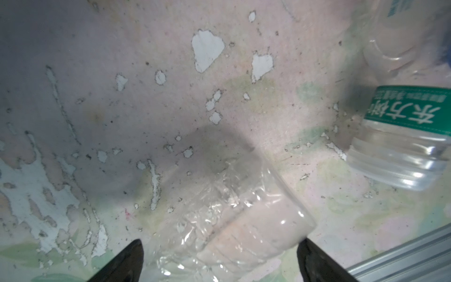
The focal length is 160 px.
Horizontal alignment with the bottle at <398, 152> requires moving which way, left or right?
right
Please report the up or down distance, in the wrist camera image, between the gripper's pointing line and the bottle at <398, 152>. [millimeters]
50 up
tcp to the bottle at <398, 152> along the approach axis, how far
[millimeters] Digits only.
13
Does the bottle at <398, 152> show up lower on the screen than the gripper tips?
no
